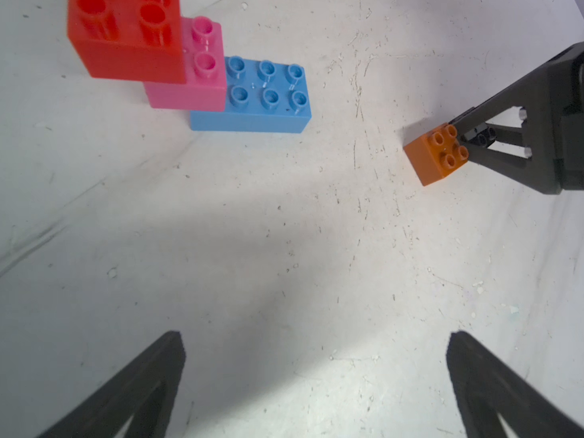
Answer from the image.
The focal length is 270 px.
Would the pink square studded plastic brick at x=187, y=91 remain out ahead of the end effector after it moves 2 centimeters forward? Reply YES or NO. YES
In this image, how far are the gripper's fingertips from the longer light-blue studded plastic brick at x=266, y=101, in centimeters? 10.9 centimeters
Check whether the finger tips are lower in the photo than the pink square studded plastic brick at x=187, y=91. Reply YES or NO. YES
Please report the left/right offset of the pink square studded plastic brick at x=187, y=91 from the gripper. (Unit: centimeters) 5.5 centimeters to the left
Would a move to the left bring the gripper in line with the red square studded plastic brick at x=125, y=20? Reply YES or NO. YES
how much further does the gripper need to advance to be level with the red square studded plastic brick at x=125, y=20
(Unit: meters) 0.041 meters
